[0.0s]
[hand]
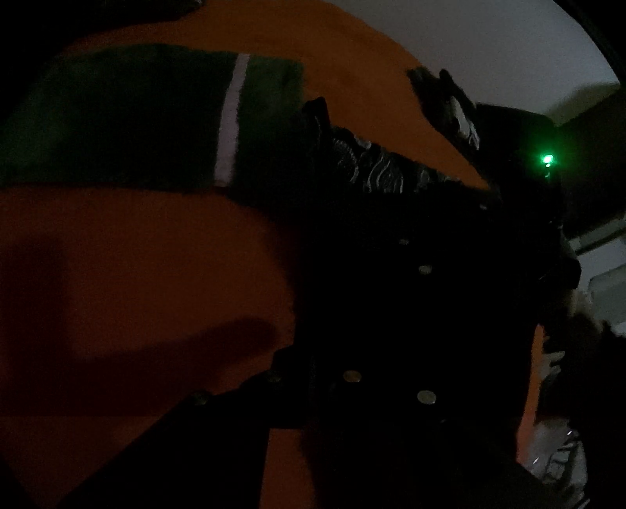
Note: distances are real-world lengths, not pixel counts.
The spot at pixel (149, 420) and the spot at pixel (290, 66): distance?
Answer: Close to 32.9 cm.
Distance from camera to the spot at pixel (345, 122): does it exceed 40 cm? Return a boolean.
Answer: false
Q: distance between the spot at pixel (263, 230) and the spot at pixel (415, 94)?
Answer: They're about 46.2 cm apart.
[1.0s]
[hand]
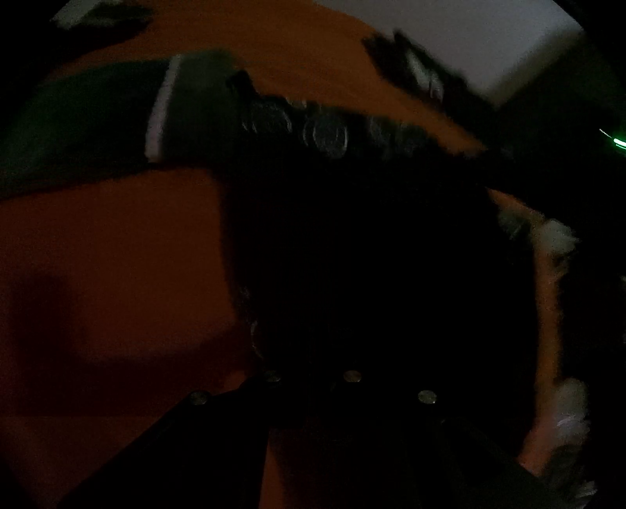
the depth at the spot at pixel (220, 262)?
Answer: 14.8 cm or so.
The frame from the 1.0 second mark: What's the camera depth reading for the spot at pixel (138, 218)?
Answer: I'd say 13.2 cm.
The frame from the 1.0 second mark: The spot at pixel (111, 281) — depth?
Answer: 11.6 cm from the camera.
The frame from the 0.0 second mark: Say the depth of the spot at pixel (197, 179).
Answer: I'd estimate 13.2 cm.
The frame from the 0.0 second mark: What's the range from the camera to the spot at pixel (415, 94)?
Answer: Maybe 36.9 cm.
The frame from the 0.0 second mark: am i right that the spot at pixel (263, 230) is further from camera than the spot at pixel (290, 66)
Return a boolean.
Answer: false
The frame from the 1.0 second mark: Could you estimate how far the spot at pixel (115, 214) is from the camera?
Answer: It's 12.5 cm away.
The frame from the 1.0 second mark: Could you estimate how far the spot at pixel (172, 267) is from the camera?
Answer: 13.5 cm from the camera.
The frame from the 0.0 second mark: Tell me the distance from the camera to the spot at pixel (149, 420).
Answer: Approximately 9.5 cm.
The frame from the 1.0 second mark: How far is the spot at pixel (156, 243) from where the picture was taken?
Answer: 13.4 cm.
